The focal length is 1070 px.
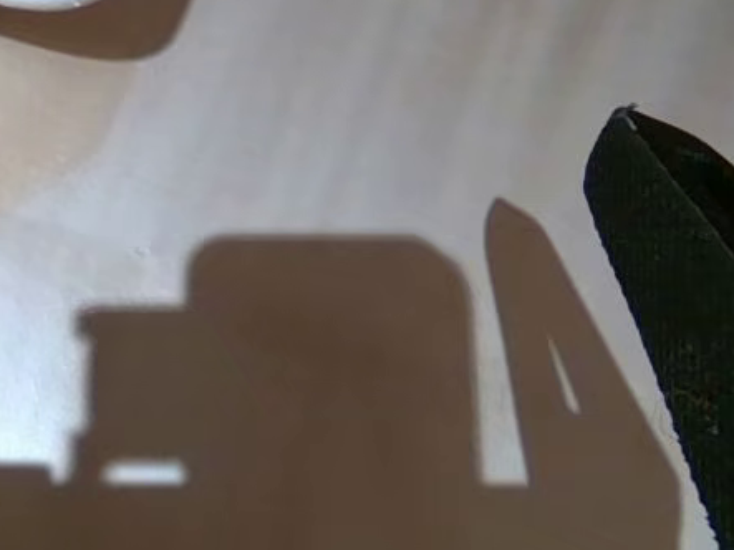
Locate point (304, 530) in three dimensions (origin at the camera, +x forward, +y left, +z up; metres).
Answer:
(0.188, 0.012, -0.043)

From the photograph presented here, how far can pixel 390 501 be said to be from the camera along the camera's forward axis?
0.633ft

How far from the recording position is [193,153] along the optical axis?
7.96 inches

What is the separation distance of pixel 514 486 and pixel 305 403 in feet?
0.125

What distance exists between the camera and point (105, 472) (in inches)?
7.12

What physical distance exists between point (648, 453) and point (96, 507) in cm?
9.8

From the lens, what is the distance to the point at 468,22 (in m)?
0.226

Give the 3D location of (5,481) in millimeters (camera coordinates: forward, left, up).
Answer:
(176, 61, -36)

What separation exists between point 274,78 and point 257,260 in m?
0.038

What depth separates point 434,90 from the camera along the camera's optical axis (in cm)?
21.9

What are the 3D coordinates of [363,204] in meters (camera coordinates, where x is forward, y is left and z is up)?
(0.208, 0.002, 0.014)

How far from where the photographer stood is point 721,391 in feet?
0.334

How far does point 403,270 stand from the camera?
20.6cm

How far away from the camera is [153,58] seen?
0.205 metres

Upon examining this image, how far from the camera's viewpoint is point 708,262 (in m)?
0.103

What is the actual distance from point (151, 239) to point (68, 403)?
0.112 ft

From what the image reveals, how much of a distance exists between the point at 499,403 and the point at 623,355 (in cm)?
2.6

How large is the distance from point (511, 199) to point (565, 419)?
0.138 feet
